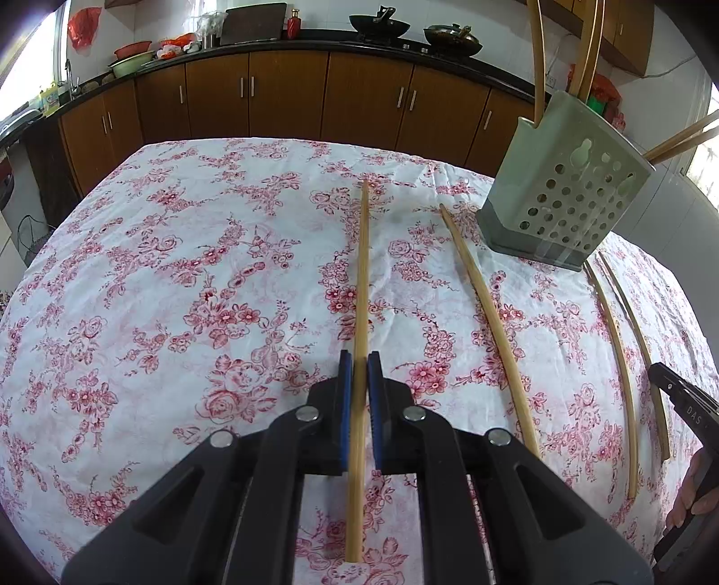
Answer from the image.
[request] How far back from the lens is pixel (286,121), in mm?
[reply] 1100
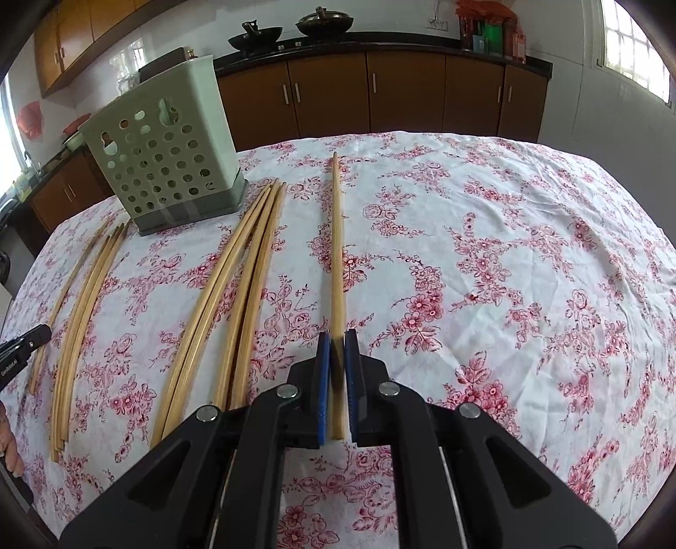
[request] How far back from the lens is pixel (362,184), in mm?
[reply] 224
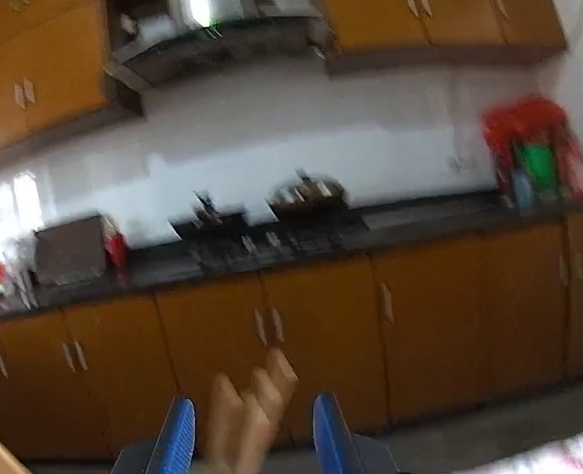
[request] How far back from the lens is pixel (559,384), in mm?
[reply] 1441
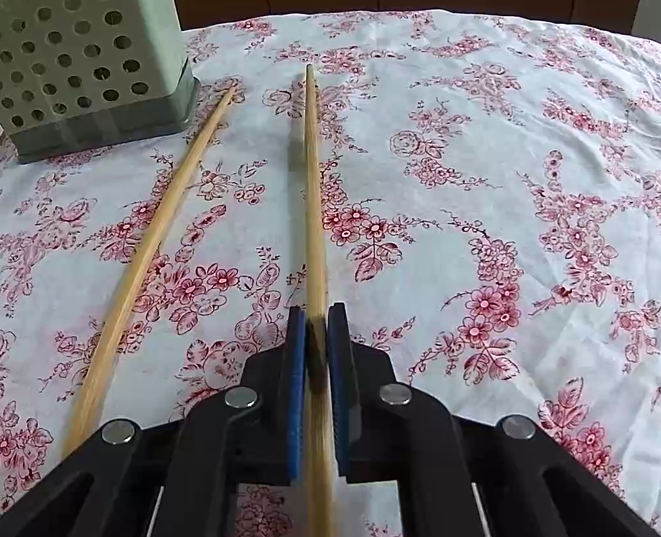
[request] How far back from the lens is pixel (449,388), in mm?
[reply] 117
